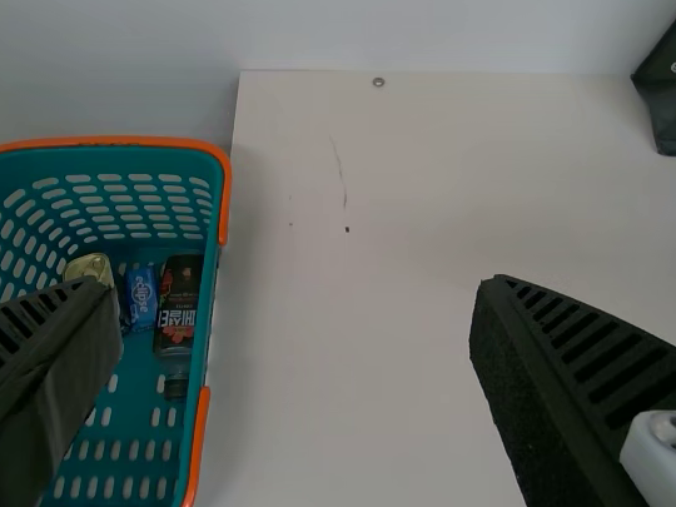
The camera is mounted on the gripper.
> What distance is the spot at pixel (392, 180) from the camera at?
I'd say 0.528 m.
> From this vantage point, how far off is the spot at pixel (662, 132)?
0.545 m.
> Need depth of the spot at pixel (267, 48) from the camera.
Somewhere near 0.566 m.
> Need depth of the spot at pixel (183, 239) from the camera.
About 0.624 m.
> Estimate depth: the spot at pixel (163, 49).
Around 0.562 m.
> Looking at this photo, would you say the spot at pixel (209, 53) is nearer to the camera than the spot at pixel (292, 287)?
no
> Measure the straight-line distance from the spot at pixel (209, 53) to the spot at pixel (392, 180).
I'd say 0.267 m.
